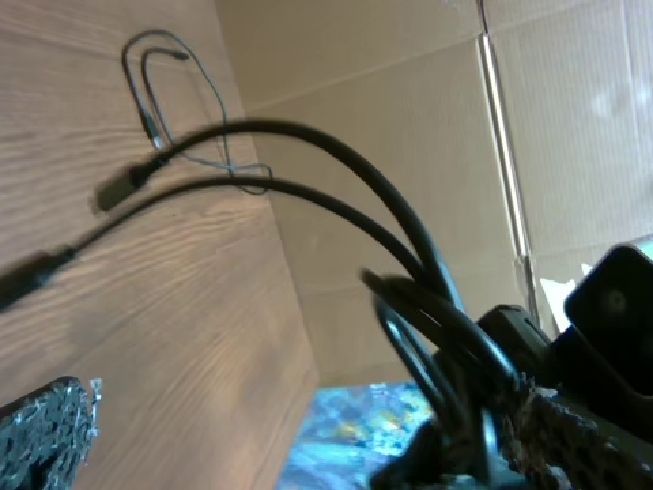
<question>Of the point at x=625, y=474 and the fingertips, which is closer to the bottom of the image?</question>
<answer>the point at x=625, y=474</answer>
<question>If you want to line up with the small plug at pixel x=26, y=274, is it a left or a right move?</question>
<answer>left</answer>
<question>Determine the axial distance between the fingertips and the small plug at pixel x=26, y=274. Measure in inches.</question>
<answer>9.2 inches</answer>
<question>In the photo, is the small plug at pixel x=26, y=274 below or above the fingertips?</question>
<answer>above</answer>
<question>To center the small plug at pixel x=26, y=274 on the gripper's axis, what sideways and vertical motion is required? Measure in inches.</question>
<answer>left by 8.7 inches, down by 4.0 inches</answer>
